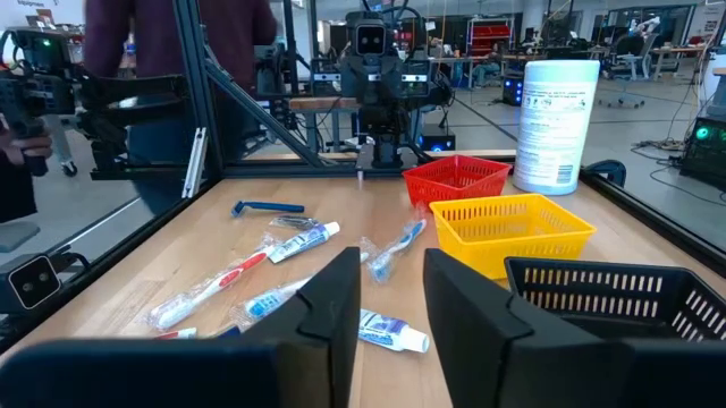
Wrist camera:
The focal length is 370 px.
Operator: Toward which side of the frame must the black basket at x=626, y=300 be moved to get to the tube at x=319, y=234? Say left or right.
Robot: Left.
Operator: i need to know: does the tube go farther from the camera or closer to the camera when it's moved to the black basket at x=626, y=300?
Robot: Closer.
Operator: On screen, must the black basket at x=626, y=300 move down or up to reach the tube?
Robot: Up.
